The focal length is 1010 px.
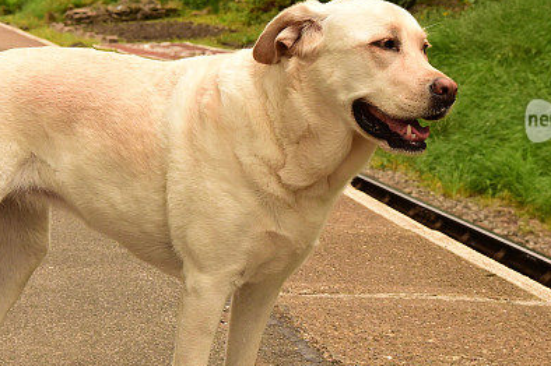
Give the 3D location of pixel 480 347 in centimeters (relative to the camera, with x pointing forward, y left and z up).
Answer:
(532, -107, -85)

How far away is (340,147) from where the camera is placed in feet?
11.2

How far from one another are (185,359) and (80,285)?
2761mm

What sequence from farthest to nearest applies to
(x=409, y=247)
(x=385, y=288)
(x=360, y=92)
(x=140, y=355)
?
(x=409, y=247)
(x=385, y=288)
(x=140, y=355)
(x=360, y=92)

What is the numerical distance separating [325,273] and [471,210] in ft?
12.0

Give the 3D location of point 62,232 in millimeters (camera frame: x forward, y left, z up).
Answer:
(7333, 1542, -357)

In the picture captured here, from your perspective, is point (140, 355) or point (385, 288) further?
point (385, 288)

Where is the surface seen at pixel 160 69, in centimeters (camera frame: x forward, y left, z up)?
(380, 44, 43)

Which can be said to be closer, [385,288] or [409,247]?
[385,288]

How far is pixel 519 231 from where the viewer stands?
927 cm

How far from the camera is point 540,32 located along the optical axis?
13.1 metres

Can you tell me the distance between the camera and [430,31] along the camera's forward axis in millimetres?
14284

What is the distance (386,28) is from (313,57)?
27 centimetres

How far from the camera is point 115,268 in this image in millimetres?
6457

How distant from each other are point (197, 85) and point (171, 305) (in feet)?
7.88

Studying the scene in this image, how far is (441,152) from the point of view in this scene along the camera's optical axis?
1139cm

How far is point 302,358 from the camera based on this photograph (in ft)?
16.3

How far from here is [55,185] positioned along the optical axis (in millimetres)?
3666

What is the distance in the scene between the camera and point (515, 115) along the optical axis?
38.5 ft

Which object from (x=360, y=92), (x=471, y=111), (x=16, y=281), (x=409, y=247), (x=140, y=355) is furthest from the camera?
(x=471, y=111)

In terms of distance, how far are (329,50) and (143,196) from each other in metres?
0.84

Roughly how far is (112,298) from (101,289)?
0.60 ft

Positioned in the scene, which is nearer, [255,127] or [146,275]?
[255,127]
